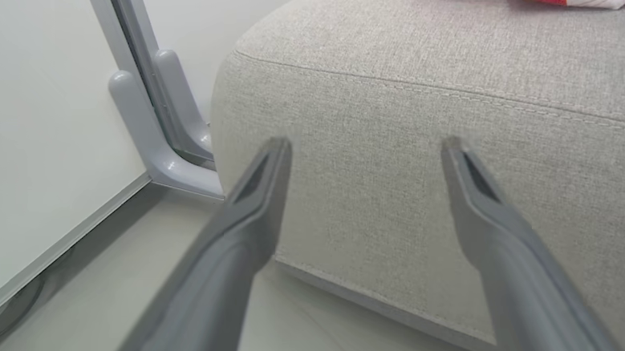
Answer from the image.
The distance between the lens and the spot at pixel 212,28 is 27.4 in.
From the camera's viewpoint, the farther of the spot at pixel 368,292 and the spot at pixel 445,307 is the spot at pixel 368,292.
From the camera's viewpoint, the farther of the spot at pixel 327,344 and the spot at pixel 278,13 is the spot at pixel 327,344.
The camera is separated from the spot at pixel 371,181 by 11.6 in.
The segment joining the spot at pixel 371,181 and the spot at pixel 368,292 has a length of 5.7 in.
